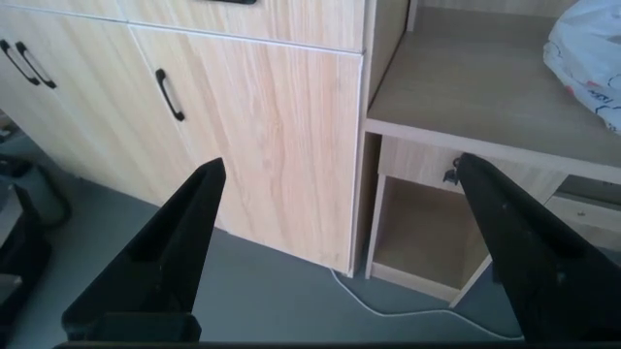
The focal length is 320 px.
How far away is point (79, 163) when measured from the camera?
3.620ft

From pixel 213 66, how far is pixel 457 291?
2.798 feet

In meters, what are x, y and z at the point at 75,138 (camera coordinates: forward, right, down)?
(0.962, -0.736, -0.143)

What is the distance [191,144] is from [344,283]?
63.3cm

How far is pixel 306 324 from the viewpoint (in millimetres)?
948

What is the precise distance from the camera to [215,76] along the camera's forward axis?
0.56 meters

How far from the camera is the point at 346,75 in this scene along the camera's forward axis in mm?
472

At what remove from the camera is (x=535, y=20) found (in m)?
0.67

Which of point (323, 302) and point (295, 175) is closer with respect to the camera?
point (295, 175)

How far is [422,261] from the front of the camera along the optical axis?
3.089 feet

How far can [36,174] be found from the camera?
4.339 feet

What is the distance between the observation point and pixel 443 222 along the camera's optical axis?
1008 mm

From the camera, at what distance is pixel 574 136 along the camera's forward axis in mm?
466

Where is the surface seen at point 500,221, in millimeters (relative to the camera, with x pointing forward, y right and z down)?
(103, 61, 12)

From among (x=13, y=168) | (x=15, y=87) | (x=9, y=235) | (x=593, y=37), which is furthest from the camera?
(x=13, y=168)

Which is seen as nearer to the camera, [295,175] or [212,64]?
[212,64]

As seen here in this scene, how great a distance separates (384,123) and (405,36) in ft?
0.90

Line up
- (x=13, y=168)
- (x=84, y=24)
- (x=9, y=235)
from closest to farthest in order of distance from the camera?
(x=84, y=24) < (x=9, y=235) < (x=13, y=168)

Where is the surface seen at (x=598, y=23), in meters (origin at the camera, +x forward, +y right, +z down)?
(0.507, 0.459, -0.260)

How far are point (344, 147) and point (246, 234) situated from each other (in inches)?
21.66

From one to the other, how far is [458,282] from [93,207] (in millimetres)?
1315

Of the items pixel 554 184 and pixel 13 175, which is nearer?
pixel 554 184

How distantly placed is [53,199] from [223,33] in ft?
3.97
